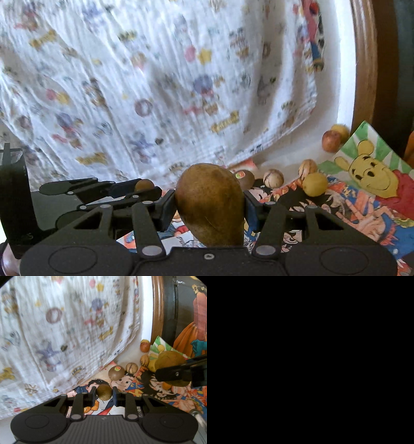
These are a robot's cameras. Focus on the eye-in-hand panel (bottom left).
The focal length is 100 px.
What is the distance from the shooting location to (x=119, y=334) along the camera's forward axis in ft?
1.240

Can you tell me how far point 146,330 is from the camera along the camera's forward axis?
1.937 feet

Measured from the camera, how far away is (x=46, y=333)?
159 mm

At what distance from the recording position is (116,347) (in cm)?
38.8

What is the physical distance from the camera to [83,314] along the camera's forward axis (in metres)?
0.203

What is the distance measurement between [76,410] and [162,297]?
68.7 centimetres

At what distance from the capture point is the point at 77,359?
0.240 meters

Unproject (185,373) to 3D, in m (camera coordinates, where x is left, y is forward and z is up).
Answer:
(-0.088, 0.076, -0.008)

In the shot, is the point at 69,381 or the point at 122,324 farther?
the point at 122,324

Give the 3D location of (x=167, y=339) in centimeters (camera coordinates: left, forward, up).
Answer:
(-56.1, 69.4, 22.9)

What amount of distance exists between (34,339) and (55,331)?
4.7cm

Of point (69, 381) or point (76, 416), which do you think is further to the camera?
point (69, 381)

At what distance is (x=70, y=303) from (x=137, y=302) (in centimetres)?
37.6

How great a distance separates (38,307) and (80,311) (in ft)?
0.327

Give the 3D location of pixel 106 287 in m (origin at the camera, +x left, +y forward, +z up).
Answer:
(-0.006, 0.212, 0.229)

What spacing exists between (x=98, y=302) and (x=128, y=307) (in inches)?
7.99

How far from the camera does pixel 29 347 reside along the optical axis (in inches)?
5.59

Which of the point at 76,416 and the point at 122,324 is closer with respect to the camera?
the point at 76,416

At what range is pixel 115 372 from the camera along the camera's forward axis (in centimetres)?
32.8

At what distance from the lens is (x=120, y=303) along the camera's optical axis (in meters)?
0.279

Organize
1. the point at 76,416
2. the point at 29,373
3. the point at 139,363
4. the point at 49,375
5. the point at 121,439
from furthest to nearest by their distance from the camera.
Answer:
the point at 139,363 → the point at 49,375 → the point at 29,373 → the point at 76,416 → the point at 121,439

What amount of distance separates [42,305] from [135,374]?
1.238 feet

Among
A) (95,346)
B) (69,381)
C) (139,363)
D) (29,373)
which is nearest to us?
(29,373)
